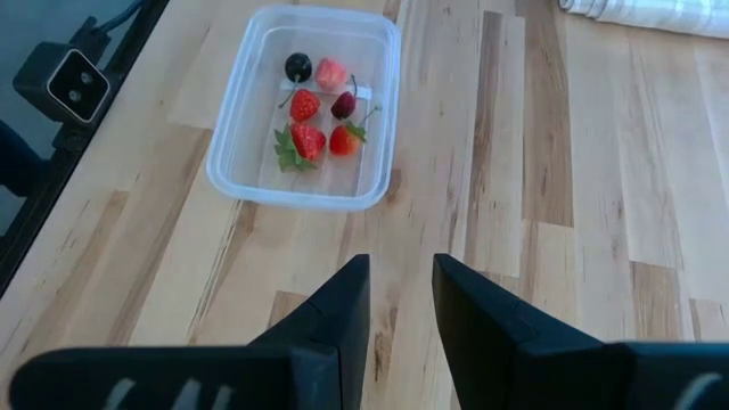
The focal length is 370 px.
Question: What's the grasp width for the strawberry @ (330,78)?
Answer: Close to 26 mm.

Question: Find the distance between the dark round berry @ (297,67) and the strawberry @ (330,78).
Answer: I'd say 31 mm.

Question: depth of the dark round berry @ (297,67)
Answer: It's about 321 mm away.

